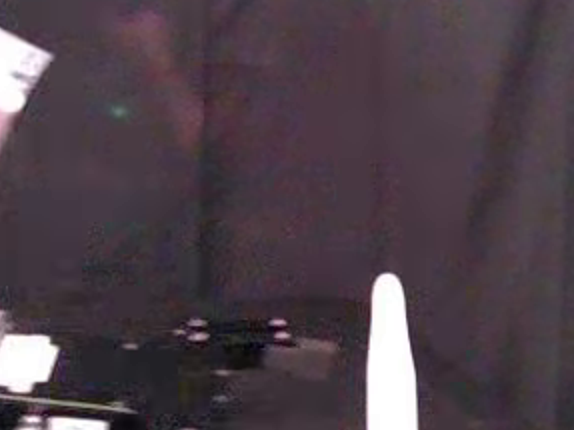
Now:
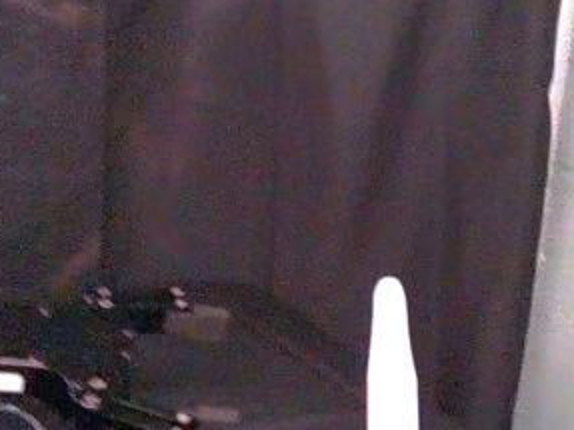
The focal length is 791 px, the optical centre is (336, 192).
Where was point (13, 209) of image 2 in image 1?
[113, 222]
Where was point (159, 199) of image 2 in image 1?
[260, 211]
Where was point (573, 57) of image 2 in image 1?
out of view
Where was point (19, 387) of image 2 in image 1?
out of view
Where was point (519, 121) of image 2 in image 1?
out of view
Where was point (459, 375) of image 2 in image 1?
out of view
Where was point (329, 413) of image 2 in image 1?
out of view
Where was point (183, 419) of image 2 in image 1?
out of view
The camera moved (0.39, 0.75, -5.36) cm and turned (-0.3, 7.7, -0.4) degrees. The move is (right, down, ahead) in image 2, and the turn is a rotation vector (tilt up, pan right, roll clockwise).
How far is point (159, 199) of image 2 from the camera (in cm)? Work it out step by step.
Match in image 1: (260, 211)
Lens distortion: small
Without the rotation = (260, 211) rotated by (0.3, -7.7, 0.4) degrees = (151, 206)
Disparity in x = 151 - 159 = -8 px, too small to triangulate
Depth by eye ≈ 85.2 cm
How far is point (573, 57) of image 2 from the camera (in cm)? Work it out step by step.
Match in image 1: out of view, so can't triangulate
Depth by eye ≈ 89.5 cm
